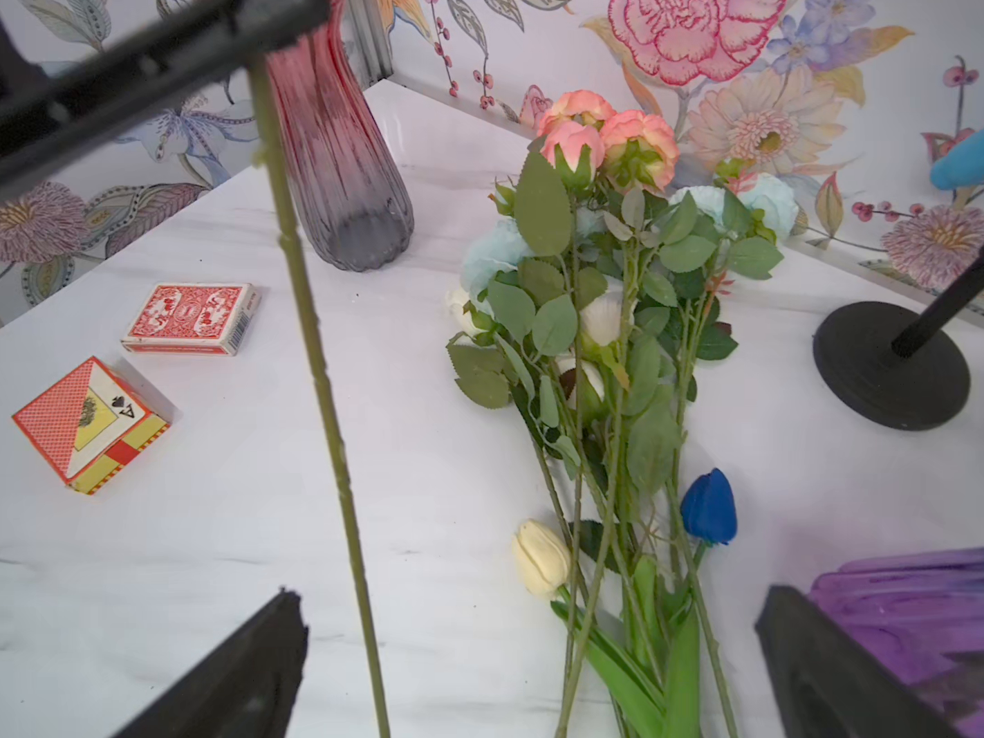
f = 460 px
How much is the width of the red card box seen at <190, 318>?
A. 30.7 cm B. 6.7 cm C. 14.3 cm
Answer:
B.
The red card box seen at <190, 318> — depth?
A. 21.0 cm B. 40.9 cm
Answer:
B.
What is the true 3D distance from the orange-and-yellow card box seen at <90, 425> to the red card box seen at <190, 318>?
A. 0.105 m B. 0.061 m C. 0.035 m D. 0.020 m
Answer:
A.
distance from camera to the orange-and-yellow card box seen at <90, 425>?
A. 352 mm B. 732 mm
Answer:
A.
